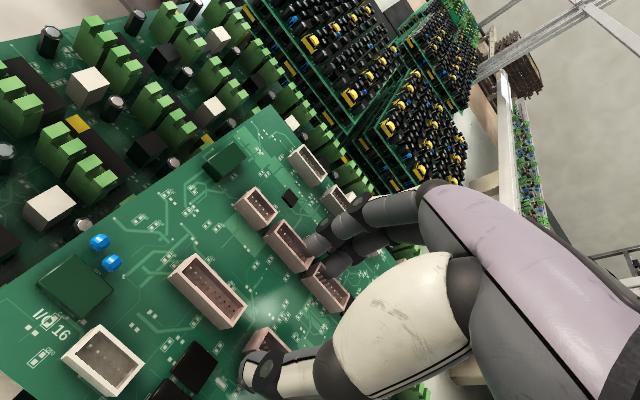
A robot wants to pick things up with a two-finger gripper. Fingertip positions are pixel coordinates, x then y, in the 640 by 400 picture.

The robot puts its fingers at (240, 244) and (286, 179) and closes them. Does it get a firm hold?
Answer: No

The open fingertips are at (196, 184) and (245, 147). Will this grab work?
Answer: Yes

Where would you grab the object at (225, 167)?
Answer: [[189, 196], [249, 138]]

